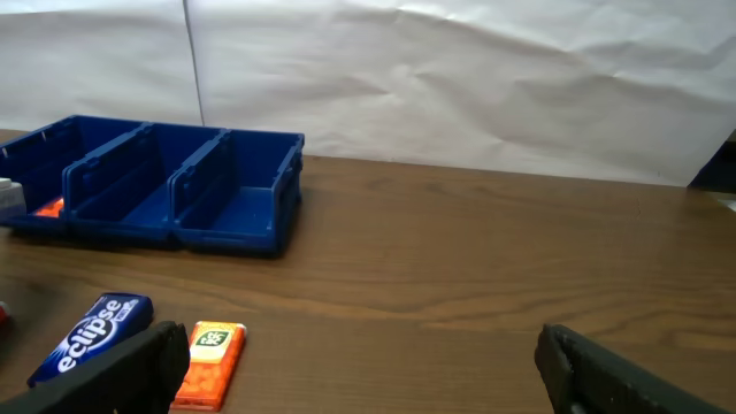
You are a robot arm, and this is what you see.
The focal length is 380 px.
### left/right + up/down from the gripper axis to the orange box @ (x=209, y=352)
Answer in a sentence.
It's 11.0 centimetres left and 13.4 centimetres down in the gripper's frame.

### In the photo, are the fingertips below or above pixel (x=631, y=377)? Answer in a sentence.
The fingertips appear above pixel (x=631, y=377) in the photo.

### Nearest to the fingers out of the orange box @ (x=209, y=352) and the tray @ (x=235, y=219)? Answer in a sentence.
Go with the orange box.

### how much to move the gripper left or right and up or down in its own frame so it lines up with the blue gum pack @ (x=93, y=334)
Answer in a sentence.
Shift 19.0 centimetres left and 12.3 centimetres down.

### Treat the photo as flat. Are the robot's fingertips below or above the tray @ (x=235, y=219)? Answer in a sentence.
In the photo, the robot's fingertips are below the tray @ (x=235, y=219).

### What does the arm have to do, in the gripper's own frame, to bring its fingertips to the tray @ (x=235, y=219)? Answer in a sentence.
The fingertips will meet the tray @ (x=235, y=219) after a gripper-frame move of 15.6 centimetres left, 14.0 centimetres down and 30.0 centimetres forward.

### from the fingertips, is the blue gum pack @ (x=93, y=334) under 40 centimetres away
yep

